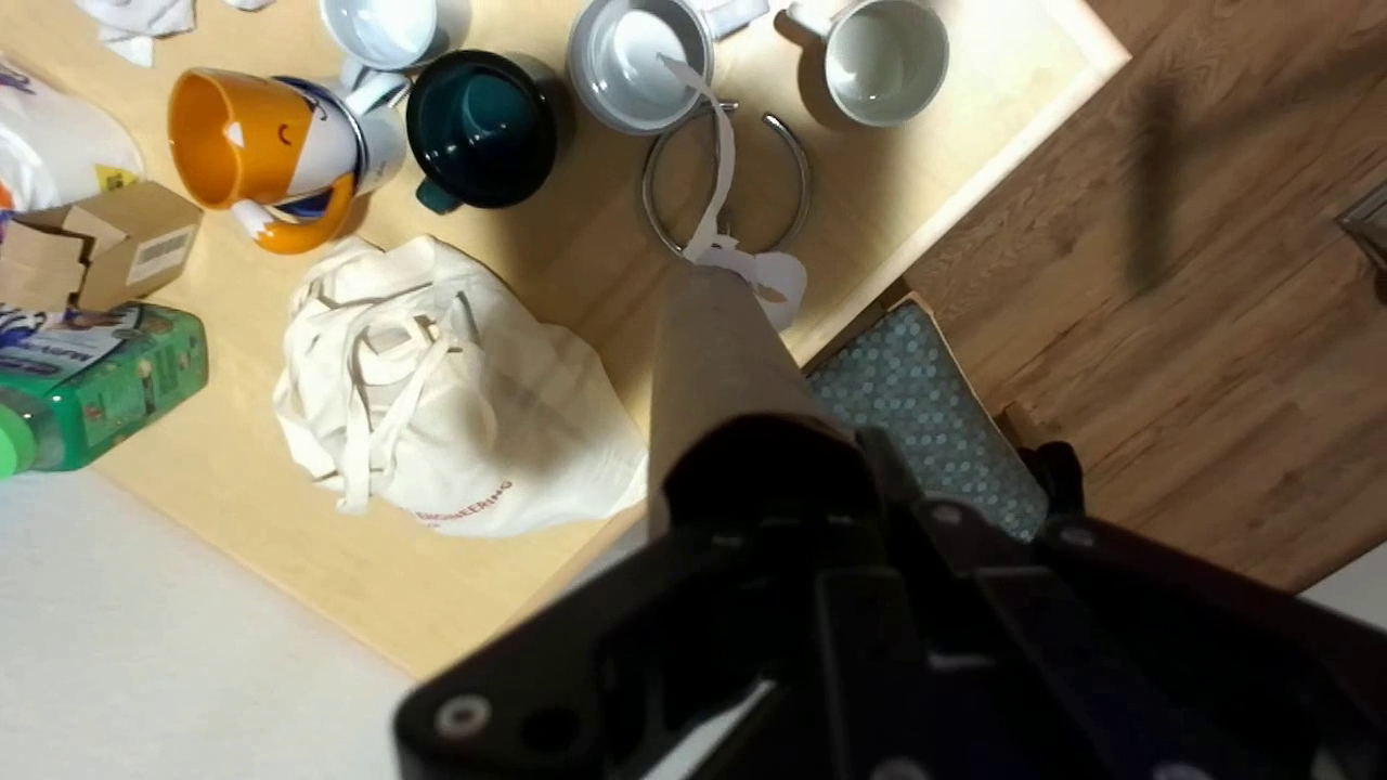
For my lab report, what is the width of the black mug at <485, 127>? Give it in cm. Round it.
10

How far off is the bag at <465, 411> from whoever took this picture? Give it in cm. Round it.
60

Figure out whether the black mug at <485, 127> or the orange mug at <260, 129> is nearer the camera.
orange mug

